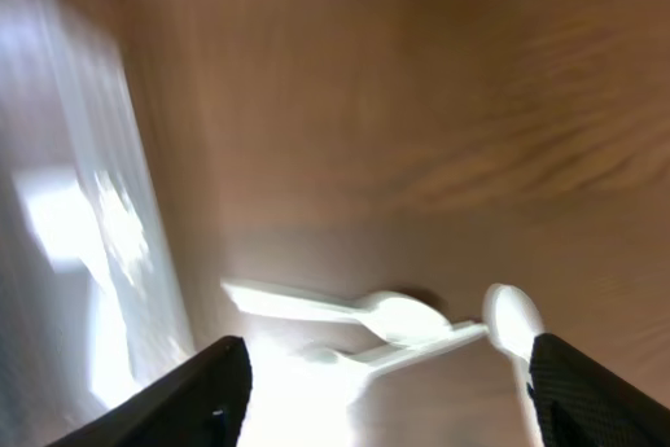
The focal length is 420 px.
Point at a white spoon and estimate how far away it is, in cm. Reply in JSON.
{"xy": [407, 324], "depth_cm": 34.1}
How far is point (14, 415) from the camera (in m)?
0.310
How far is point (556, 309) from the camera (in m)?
0.356
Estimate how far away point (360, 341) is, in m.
0.339
